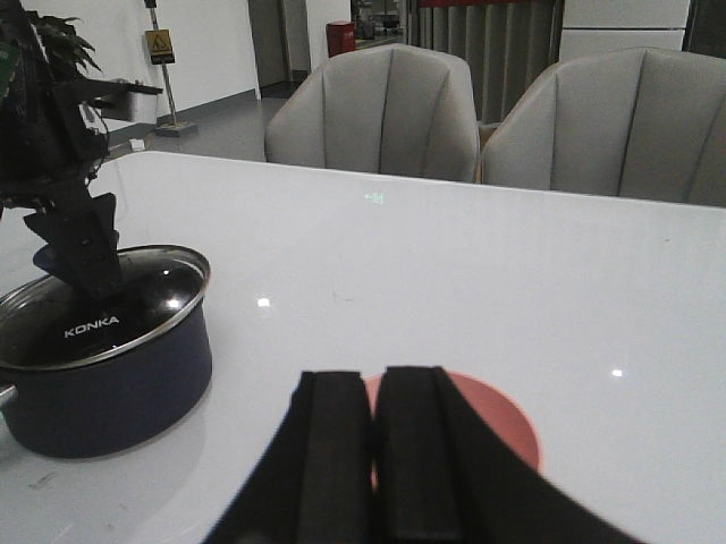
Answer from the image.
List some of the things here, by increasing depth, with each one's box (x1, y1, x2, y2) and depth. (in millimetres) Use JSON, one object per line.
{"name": "gray chair", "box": [482, 48, 726, 206], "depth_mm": 1041}
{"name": "gray chair", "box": [265, 44, 480, 181], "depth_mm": 1232}

